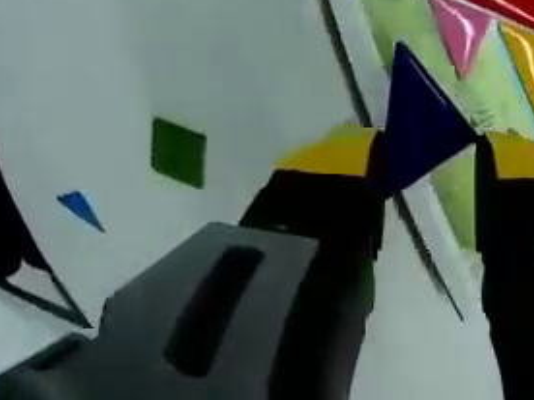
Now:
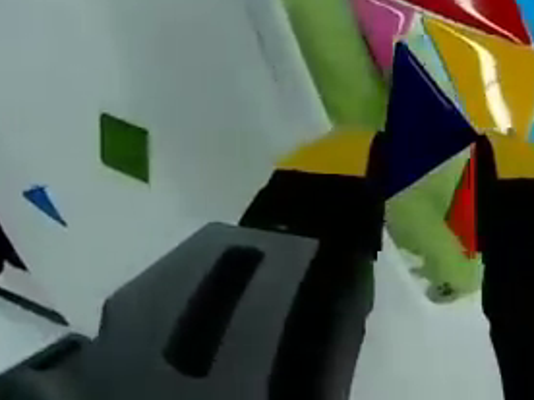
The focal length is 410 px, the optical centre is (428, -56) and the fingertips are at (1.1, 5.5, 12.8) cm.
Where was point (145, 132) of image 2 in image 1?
[203, 138]
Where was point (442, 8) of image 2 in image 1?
[515, 15]
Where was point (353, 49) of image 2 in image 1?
[432, 54]
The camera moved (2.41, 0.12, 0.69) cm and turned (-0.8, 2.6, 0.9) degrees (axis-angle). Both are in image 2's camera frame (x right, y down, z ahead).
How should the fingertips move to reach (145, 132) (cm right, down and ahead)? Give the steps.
In image 1: (203, 138)
Lens distortion: too large to triangulate
Depth ≈ 15.3 cm
Right of the camera ≈ -14.2 cm
Down from the camera ≈ 9.4 cm
From the fingertips = (right, down, depth) − fingertips = (-14.2, 9.4, 15.3) − (1.1, 5.5, 12.8) = (-15.3, 3.9, 2.5) cm
Between the fingers? no
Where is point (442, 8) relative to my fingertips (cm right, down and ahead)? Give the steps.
In image 1: (515, 15)
Lens distortion: small
With the camera's turn undone = (515, 15) rotated by (0.8, -2.6, -0.9) degrees = (497, 7)
Shift in x = 497 − 442 = 55 px
Pixels from centre = 497 − 428 = 69 px
Depth = (focal length × move right − pixels from centre × move ahead) / shift = (410 × 2.41 − 69 × 0.69) / 55 = (988.1 − 47.61) / 55 = 940.49 / 55 = 17.1 cm
Right of the camera = (x − centre x) × depth / focal length = (442 − 428) × 17.1 / 410 = 0.6 cm
Down from the camera = (y − centre y) × depth / focal length = (8 − (-56)) × 17.1 / 410 = 2.7 cm
From the fingertips = (right, down, depth) − fingertips = (0.6, 2.7, 17.1) − (1.1, 5.5, 12.8) = (-0.5, -2.8, 4.3) cm
Between the fingers? no
